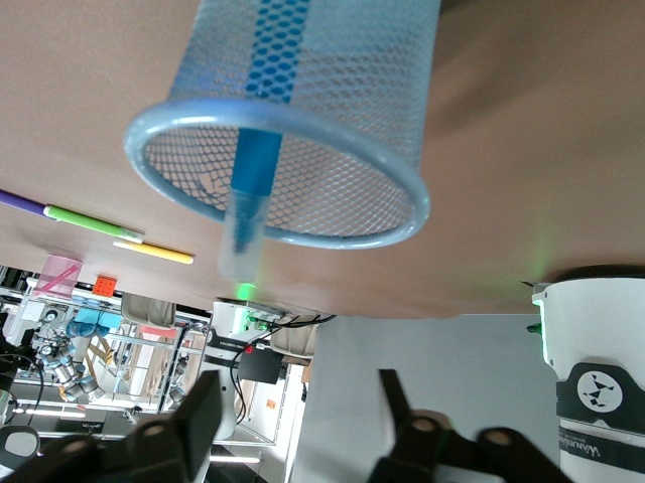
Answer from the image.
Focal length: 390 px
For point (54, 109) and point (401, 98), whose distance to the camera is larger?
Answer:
Point (54, 109).
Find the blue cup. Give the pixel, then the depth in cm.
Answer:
(343, 60), 10cm
